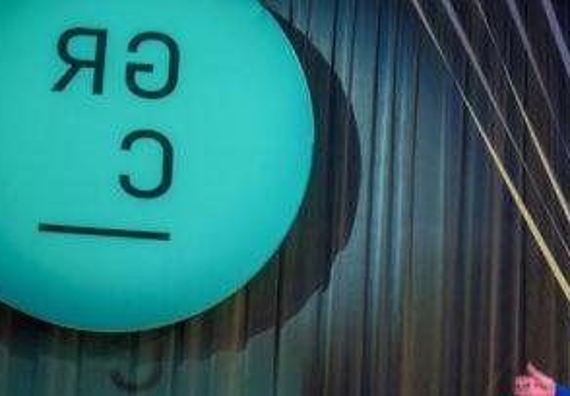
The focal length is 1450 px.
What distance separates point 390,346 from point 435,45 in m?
1.33

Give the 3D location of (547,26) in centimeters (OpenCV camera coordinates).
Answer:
(116, -76, 637)

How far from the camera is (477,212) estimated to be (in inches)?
243

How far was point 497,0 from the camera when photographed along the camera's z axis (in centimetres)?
636

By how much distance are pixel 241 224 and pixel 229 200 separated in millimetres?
102

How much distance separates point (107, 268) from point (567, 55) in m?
2.23

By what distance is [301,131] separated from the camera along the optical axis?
5763 millimetres

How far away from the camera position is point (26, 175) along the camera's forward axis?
5.63 m

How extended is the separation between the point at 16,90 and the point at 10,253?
0.65 m

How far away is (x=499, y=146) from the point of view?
20.4ft

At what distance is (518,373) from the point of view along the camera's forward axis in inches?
237

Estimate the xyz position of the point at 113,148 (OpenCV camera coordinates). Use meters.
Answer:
(-0.66, -0.19, 5.71)

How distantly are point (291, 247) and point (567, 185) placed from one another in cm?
123

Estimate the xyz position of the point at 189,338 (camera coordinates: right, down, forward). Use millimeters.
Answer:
(-392, 575, 5954)

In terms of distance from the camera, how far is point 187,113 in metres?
5.78

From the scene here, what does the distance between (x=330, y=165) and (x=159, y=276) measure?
96 centimetres

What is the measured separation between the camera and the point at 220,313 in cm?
600

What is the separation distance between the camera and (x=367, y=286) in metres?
6.03
